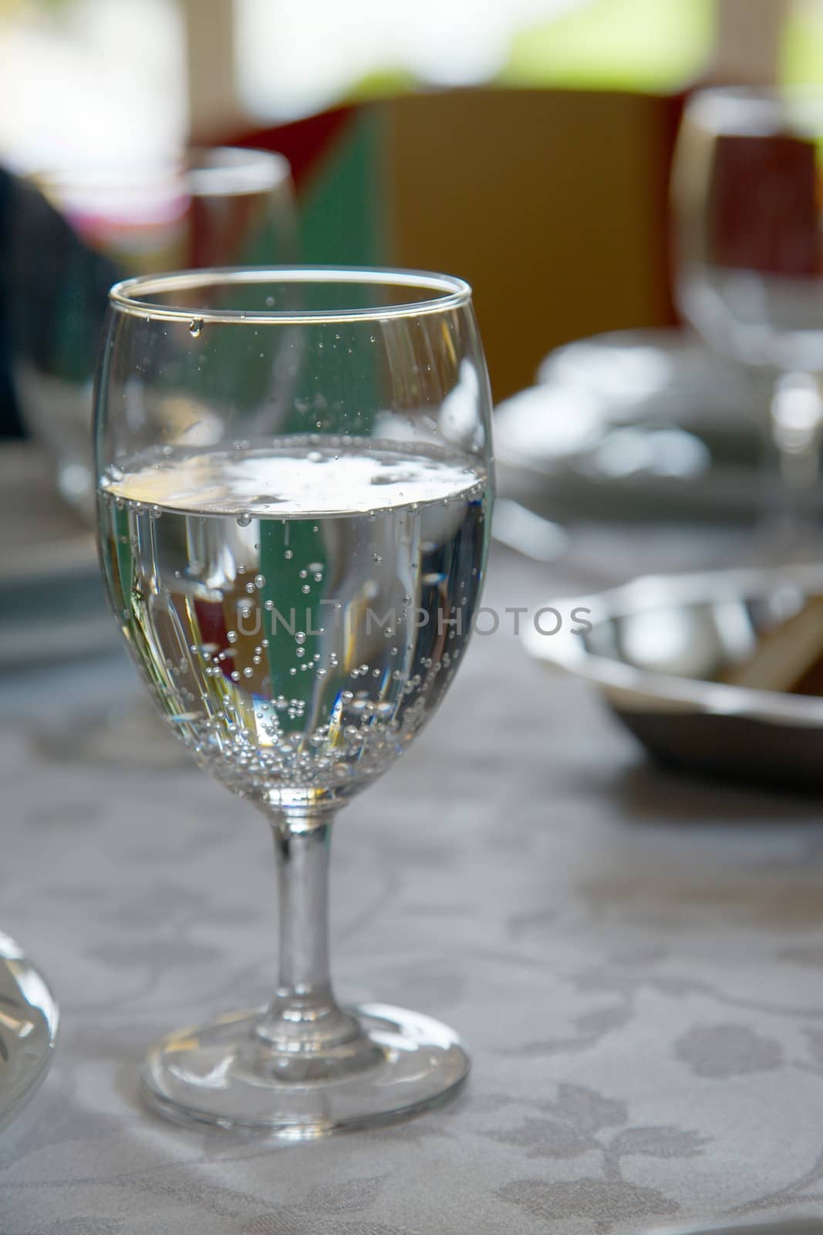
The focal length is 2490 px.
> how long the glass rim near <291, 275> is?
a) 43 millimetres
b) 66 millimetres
b)
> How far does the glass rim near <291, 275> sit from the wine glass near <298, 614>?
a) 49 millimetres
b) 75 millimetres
b)
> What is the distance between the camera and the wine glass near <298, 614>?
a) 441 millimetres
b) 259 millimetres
a)
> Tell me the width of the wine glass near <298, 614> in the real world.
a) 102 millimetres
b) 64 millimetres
b)
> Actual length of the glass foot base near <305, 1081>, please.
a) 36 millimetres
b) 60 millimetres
b)
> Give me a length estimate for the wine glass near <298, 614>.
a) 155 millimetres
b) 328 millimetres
a)
